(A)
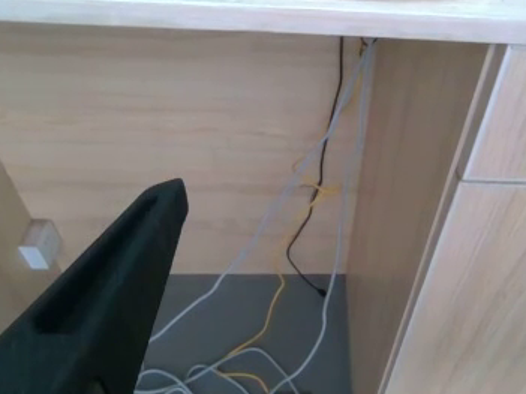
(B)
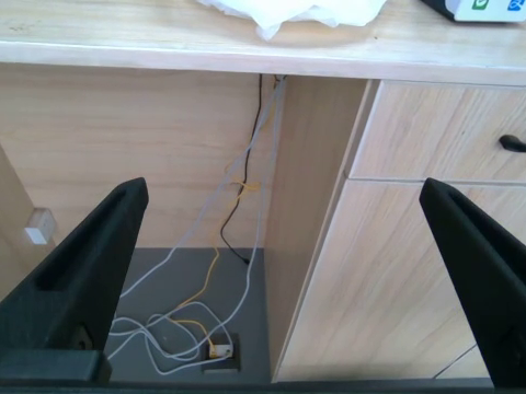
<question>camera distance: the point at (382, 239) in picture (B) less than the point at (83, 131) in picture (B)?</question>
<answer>yes</answer>
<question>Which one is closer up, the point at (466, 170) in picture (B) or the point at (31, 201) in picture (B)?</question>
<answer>The point at (466, 170) in picture (B) sits closer.</answer>
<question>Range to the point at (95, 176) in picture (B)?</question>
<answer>Around 104.8 cm.</answer>
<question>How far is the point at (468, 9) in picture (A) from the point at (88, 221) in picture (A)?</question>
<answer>Around 106.1 cm, point to point.</answer>
